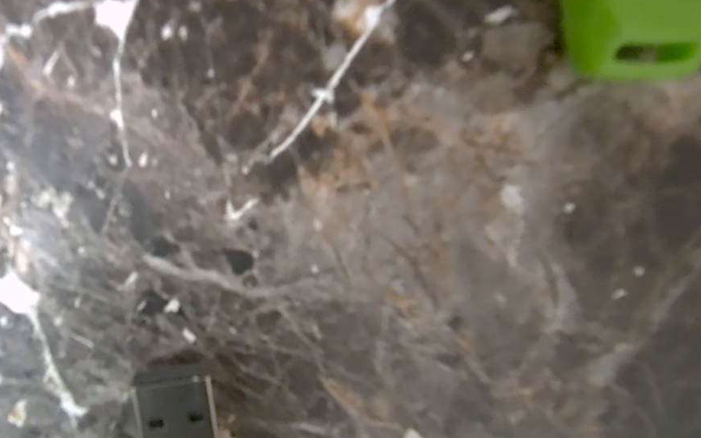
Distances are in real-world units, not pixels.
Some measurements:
1. How far is pixel x=579, y=28 to pixel x=280, y=242?
4.6 centimeters
2. pixel x=185, y=98 further from lens than pixel x=568, y=250
no
3. From this vantage point, how far off is pixel x=173, y=362?
8.2 centimeters
4. Camera distance of pixel x=579, y=28?
8.3 centimeters
5. Need depth of pixel x=324, y=280 from the camera.
8.6 centimeters
6. how far apart pixel x=173, y=362 and pixel x=568, y=250
6.4 centimeters
7. In this picture, how far from the camera is pixel x=36, y=27?
6.6 centimeters
